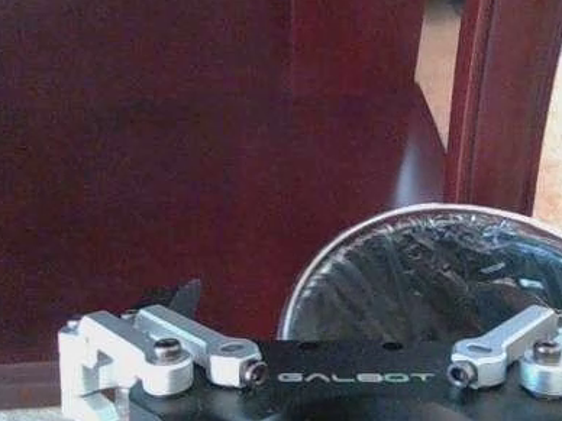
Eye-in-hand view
Quick one: depth of the spot at pixel [372, 68]? Roughly is fine. Tell me briefly. -> Approximately 80 centimeters.
How far from the camera would you say the spot at pixel [193, 129] is? Roughly is fine. Tell me briefly. -> I'd estimate 78 centimeters.
How far from the camera would you say the spot at pixel [216, 252] is? Roughly is fine. Tell me briefly. -> Around 62 centimeters.
Which lies at a shorter distance from the camera: the spot at pixel [68, 305] or the spot at pixel [109, 107]? Tell me briefly. -> The spot at pixel [68, 305].
